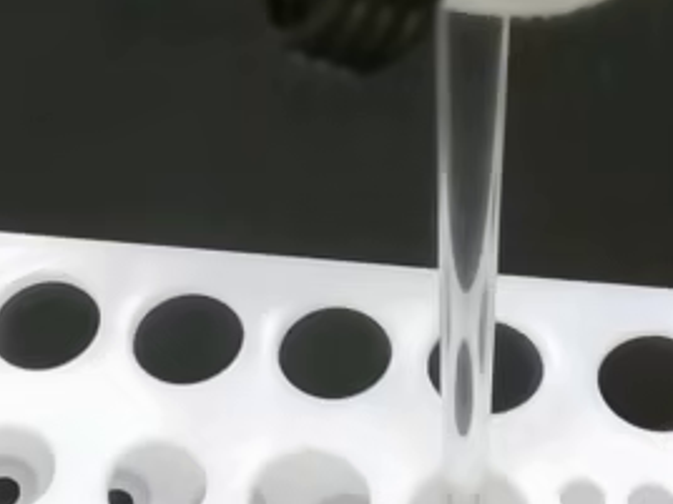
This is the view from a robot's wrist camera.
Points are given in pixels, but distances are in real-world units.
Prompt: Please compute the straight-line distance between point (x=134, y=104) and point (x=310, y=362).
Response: 10.2 cm.

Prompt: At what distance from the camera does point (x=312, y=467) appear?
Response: 29.1 cm.

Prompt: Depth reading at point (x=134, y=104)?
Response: 44.7 cm.

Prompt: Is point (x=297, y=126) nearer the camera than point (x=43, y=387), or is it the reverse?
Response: Point (x=43, y=387).

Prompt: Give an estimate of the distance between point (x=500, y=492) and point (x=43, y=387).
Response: 8.9 cm.

